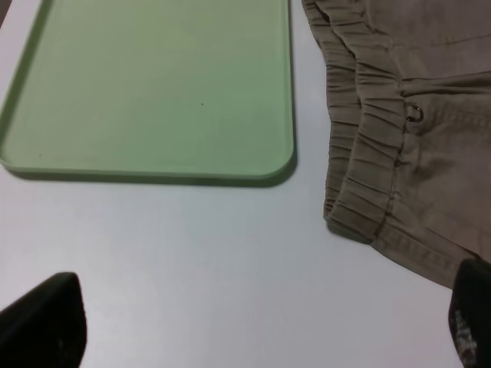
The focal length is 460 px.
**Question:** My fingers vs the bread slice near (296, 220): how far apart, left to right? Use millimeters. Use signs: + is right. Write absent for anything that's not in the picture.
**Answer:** absent

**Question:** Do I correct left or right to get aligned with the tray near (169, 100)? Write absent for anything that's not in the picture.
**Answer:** left

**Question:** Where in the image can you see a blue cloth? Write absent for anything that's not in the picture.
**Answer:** absent

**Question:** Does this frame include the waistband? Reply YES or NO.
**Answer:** YES

